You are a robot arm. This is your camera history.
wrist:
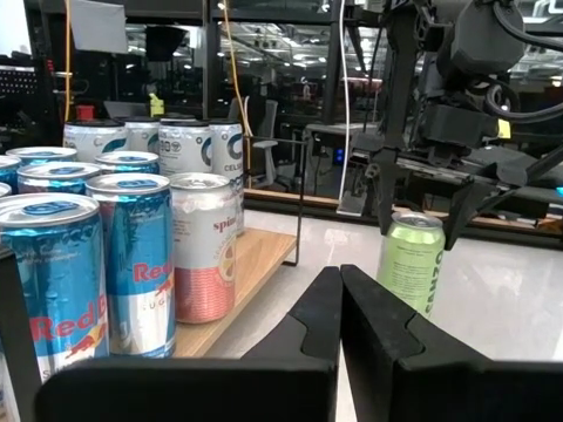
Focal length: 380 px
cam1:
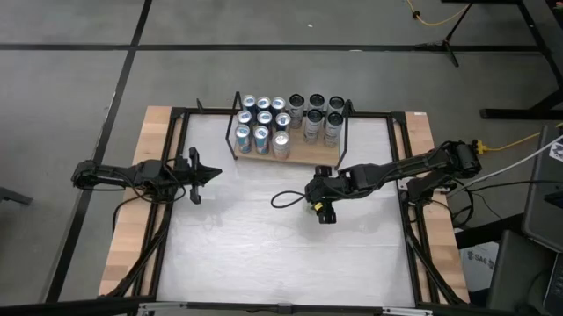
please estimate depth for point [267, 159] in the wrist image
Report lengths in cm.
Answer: That's 297.7 cm.
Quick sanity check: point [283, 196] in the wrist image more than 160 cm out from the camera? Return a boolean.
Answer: False
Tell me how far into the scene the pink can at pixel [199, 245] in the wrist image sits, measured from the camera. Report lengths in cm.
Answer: Looks like 29.9 cm.
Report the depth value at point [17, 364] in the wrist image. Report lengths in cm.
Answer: That's 15.8 cm.
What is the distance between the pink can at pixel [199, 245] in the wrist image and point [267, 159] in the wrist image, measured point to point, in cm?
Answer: That's roughly 271.1 cm.
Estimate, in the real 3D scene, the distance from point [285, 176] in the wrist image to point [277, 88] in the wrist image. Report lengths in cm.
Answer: Looks like 78.1 cm.
